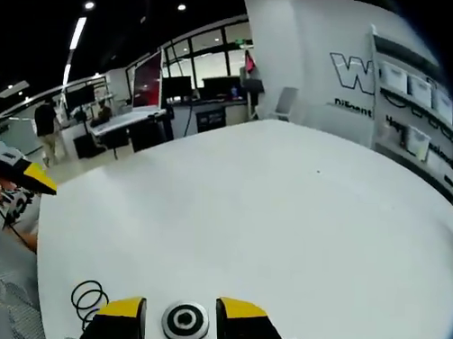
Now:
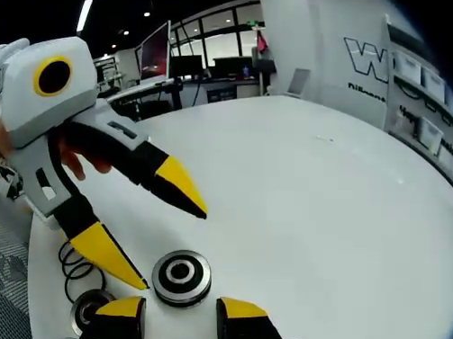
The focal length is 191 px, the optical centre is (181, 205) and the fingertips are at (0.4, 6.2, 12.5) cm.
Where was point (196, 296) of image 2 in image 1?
[198, 338]
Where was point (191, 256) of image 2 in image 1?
[193, 306]
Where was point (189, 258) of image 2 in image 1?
[192, 308]
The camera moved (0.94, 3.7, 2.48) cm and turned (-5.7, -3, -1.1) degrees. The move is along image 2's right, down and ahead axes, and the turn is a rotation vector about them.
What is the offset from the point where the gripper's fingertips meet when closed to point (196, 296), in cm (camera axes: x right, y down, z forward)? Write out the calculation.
Match in image 1: (198, 338)
Lens distortion: too large to triangulate
Depth by eye ≈ 11.5 cm
Right of the camera ≈ 1.0 cm
Down from the camera ≈ 6.1 cm
From the fingertips = (right, down, depth) - fingertips = (1.0, 6.1, 11.5) - (0.4, 6.2, 12.5) = (0.6, -0.1, -1.0) cm
Between the fingers? yes
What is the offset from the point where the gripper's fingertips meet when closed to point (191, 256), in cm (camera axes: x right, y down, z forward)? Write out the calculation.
Match in image 1: (193, 306)
Lens distortion: too large to triangulate
Depth by eye ≈ 13.5 cm
Right of the camera ≈ 0.7 cm
Down from the camera ≈ 3.8 cm
From the fingertips = (right, down, depth) - fingertips = (0.7, 3.8, 13.5) - (0.4, 6.2, 12.5) = (0.3, -2.4, 1.0) cm
Between the fingers? no
